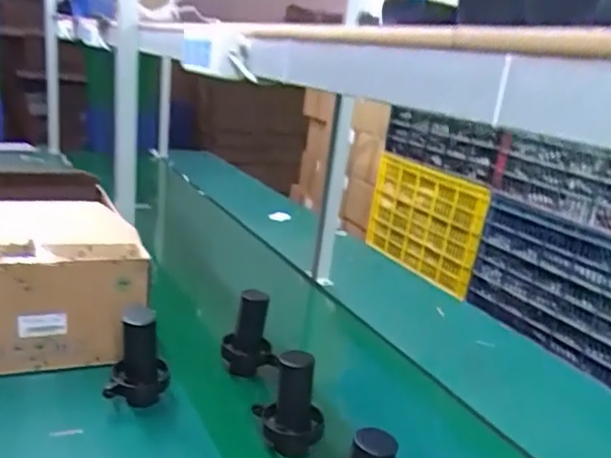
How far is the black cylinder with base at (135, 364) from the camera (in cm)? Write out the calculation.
Edges: (153, 310), (128, 405)
Actual size ≈ 16.1 cm
Apparent size = √((153 - 128)² + (405 - 310)²) = 98 px
Focal length ≈ 600 px
Distance from the camera = focal length · actual size / apparent size = 600 · 16.1 / 98 = 98.6 cm
